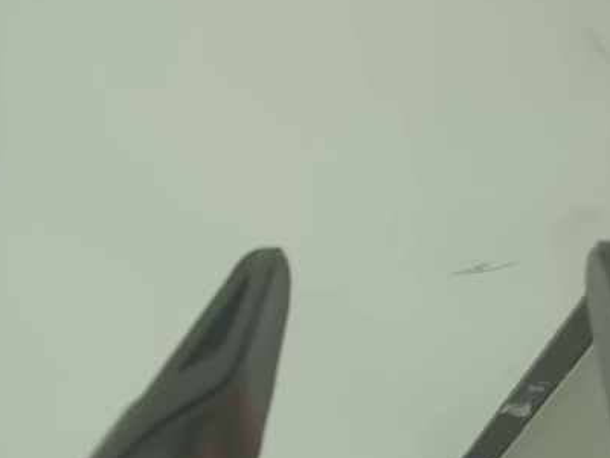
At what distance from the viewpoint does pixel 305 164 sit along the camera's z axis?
2.089ft

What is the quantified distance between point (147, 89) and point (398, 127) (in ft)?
0.654

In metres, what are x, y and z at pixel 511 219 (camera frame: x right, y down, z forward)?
(0.196, -0.009, 0.684)

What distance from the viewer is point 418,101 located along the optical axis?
600 millimetres

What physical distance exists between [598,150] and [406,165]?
0.568 ft

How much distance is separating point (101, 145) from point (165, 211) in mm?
80

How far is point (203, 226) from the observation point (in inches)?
26.68

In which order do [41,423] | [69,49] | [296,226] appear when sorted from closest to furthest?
[69,49]
[296,226]
[41,423]

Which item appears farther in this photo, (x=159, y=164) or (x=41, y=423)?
(x=41, y=423)

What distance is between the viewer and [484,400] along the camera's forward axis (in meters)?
0.860

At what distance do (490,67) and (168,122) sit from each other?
258 mm

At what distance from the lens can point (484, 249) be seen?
2.325 feet

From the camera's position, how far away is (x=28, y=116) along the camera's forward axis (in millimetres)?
599

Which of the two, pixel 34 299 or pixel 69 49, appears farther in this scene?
pixel 34 299

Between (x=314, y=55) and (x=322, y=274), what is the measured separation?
23.0cm

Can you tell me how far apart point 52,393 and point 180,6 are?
1.500ft

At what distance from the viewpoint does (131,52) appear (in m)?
0.568

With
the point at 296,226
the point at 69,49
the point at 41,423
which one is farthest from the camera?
the point at 41,423

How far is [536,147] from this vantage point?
0.634 m

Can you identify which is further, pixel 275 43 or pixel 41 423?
pixel 41 423

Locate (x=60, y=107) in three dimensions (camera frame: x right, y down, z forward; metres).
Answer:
(-0.183, -0.092, 0.595)

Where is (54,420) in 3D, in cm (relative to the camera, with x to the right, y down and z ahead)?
(-26.8, 20.8, 84.2)

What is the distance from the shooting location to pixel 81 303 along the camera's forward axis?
28.78 inches
